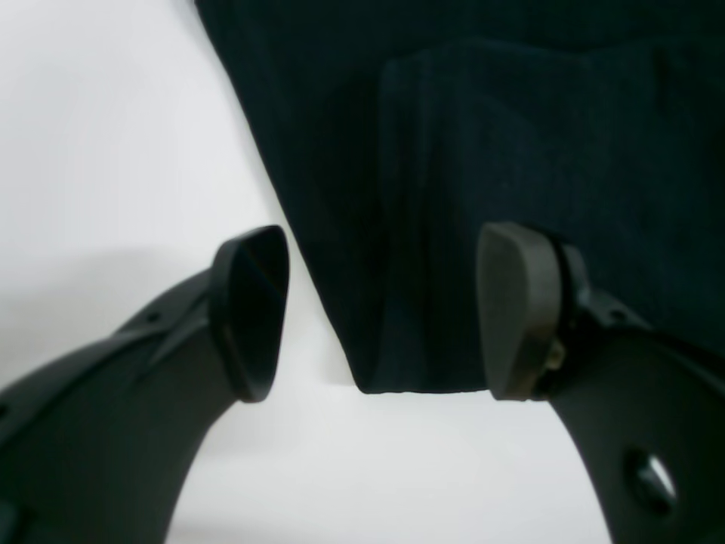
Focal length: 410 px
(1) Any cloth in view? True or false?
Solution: true
